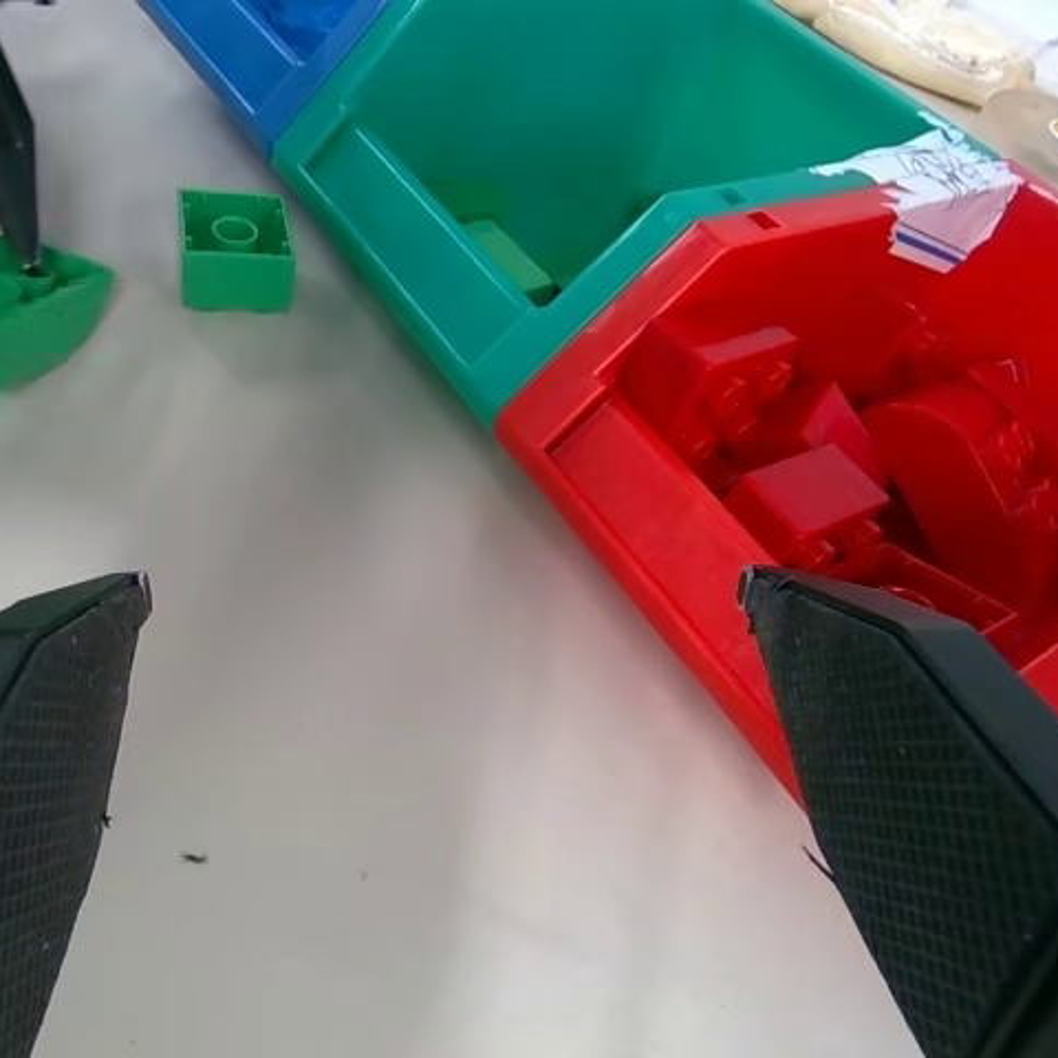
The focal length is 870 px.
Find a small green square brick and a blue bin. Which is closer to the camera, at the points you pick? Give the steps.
Small green square brick: at (236, 243), depth ≈ 23.4 cm
Blue bin: at (261, 54), depth ≈ 26.0 cm
Comparison: 23.4 < 26.0
Closer: small green square brick
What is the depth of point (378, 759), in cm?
17.5
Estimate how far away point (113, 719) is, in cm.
8.8
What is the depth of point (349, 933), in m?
0.153
